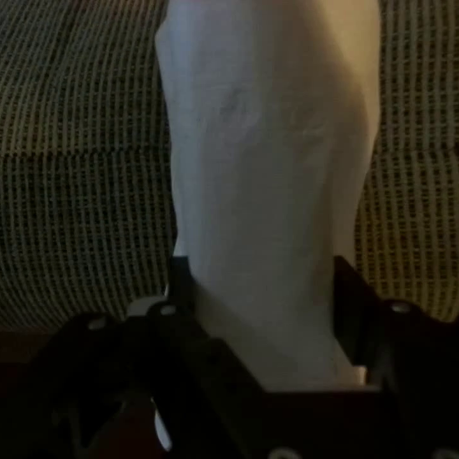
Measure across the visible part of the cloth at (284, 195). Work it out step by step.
True span: about 6.2 cm
Edges: (173, 195), (359, 195)
Span in pixels = 359 - 173 = 186 px
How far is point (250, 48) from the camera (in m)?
0.141
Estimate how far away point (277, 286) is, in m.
0.149
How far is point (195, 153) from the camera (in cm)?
15.0
